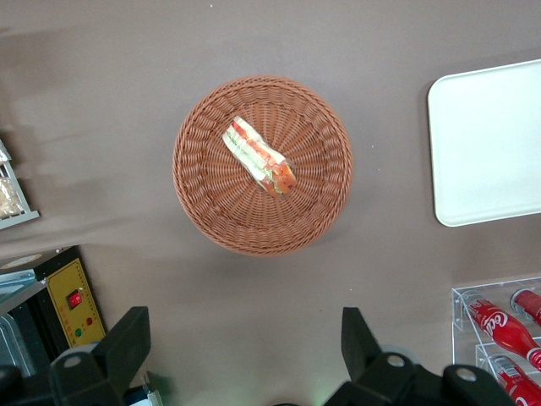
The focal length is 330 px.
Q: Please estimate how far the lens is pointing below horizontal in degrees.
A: 79
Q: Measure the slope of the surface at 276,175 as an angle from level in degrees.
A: 56
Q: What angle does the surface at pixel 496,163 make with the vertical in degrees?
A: 89
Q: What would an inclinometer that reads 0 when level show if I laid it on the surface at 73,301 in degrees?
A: 88
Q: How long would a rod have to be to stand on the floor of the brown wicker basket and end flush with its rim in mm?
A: 44
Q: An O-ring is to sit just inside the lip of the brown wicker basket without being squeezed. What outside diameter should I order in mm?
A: 274
